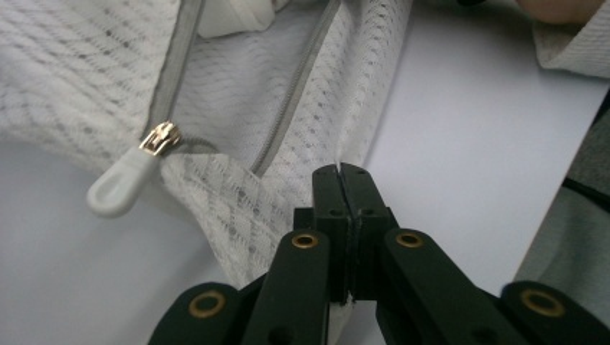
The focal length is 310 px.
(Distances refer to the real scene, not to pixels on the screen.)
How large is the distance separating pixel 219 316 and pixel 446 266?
4.7cm

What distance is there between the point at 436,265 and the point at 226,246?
0.079 meters

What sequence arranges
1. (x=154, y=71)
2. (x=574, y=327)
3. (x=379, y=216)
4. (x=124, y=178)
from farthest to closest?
(x=154, y=71) → (x=124, y=178) → (x=379, y=216) → (x=574, y=327)

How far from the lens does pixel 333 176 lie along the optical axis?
0.113 metres

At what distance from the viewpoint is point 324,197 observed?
9.1 centimetres

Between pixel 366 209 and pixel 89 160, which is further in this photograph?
pixel 89 160

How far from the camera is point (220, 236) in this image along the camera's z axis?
120 millimetres

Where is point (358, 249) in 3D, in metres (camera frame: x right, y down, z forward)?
(0.014, 0.020, 0.082)

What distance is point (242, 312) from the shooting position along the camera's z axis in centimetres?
6.0

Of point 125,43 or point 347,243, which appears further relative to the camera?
point 125,43

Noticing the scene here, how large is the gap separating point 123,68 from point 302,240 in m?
0.128

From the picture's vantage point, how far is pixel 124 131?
130mm

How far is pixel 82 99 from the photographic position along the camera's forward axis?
0.133 meters

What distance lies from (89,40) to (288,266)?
150mm

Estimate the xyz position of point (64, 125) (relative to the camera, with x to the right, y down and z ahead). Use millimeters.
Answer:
(-95, -19, 122)

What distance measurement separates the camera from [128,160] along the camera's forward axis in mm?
115

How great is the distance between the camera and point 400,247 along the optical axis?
7.2cm
